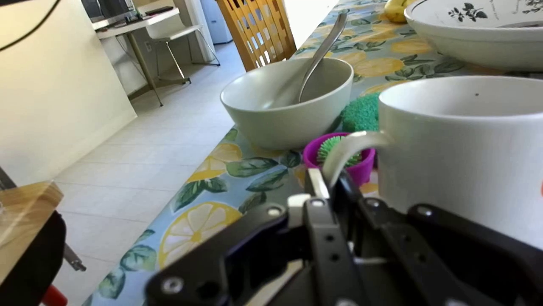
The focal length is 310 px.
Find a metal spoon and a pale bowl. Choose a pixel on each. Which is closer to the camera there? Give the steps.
Metal spoon: pixel (320, 52), depth ~ 37.5 cm
Pale bowl: pixel (279, 123), depth ~ 29.1 cm
Comparison: 29.1 < 37.5
Answer: pale bowl
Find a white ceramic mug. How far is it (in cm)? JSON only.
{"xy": [458, 166], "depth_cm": 12.0}
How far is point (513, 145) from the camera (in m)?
0.11
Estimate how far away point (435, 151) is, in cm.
12.4
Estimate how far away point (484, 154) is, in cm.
11.4
